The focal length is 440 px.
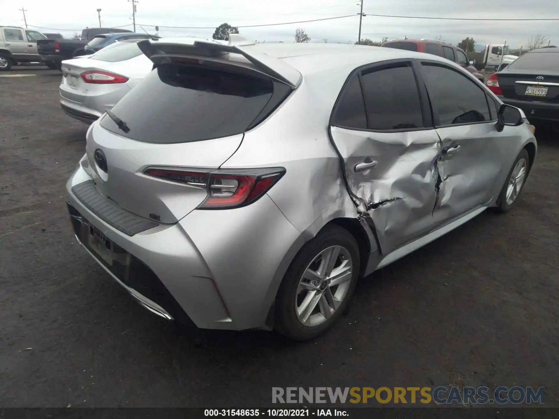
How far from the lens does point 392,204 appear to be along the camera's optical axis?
2.85 metres

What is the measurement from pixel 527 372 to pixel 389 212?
120cm

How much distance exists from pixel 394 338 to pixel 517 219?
265 cm

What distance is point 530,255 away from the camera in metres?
3.84

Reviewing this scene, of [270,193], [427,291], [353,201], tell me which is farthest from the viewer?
[427,291]

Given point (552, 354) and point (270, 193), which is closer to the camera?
point (270, 193)

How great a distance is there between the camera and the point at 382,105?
2.86 m

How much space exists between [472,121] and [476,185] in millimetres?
554

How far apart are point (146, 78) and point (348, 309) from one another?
207 cm

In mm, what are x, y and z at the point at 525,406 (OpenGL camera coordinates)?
(1291, -1037, -2309)

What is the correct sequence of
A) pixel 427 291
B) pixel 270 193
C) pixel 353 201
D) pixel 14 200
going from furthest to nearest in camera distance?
pixel 14 200 → pixel 427 291 → pixel 353 201 → pixel 270 193

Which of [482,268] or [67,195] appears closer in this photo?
[67,195]

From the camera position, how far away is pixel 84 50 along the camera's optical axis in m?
16.4

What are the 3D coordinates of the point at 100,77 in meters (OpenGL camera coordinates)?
(-2.50, 1.84, -6.12)

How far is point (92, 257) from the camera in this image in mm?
2650

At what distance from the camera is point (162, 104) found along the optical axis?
2.54 metres

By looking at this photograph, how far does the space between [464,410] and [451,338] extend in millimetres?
550

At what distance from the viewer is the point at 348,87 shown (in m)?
2.67

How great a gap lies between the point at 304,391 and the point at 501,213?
11.0 ft

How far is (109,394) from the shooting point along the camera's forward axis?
224 cm

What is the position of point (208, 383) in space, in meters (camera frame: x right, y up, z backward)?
(-0.38, -0.93, -2.35)

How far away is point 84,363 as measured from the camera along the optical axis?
243cm

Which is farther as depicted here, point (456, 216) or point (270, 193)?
point (456, 216)
